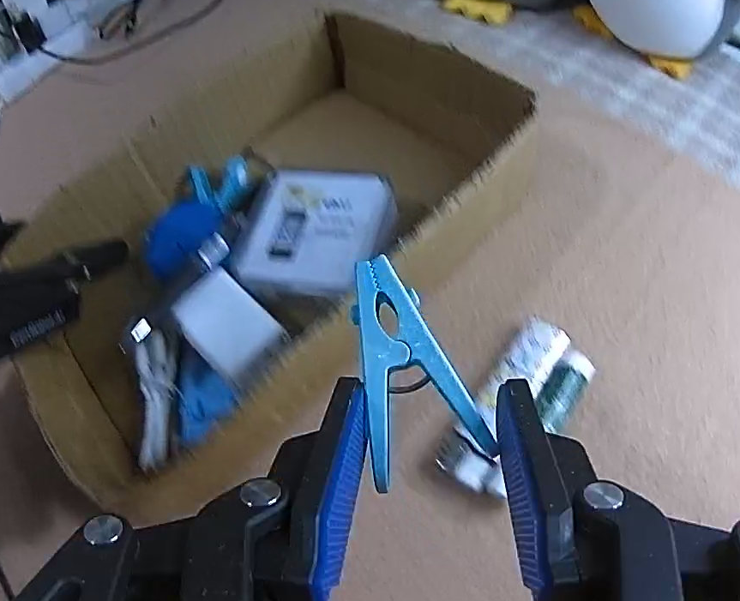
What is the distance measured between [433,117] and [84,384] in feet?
0.815

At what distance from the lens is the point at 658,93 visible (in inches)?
12.26

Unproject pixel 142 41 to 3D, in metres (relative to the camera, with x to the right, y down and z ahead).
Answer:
(-0.231, -0.247, 0.442)

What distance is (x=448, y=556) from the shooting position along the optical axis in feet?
0.651

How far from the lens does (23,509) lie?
0.757 ft

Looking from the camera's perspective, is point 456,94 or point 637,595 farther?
point 456,94

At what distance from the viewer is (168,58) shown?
16.33 inches

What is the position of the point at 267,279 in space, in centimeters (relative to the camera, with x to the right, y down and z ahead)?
(-4.8, -0.9, 24.2)

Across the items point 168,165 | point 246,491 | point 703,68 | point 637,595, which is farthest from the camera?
point 703,68

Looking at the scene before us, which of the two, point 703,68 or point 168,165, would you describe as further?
point 703,68

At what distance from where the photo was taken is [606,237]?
0.259 m

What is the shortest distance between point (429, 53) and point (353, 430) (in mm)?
229

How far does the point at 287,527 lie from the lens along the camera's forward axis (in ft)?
0.260

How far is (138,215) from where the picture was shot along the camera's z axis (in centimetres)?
29.6

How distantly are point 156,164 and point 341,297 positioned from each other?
0.482 feet

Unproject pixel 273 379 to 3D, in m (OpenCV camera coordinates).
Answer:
(-0.034, 0.028, 0.181)

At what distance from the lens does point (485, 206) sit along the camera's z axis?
234mm

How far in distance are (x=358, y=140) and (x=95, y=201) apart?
0.532ft

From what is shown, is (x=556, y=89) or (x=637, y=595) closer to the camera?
(x=637, y=595)

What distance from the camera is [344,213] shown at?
25.1 cm

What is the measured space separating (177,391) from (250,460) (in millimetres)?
49

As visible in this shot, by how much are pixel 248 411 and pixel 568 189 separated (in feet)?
0.688

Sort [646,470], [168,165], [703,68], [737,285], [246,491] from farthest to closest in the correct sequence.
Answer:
[703,68]
[168,165]
[737,285]
[646,470]
[246,491]
